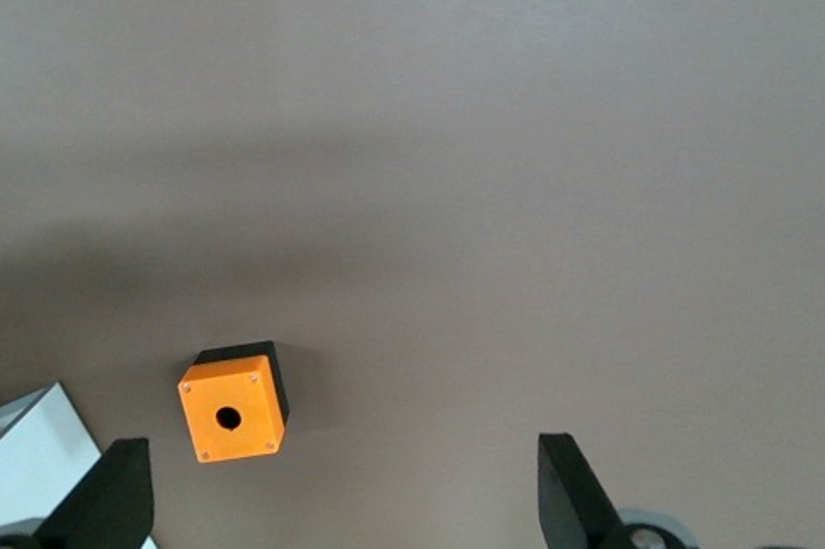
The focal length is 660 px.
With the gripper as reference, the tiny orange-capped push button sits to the left.
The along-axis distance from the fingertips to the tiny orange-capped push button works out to 15.1 inches.
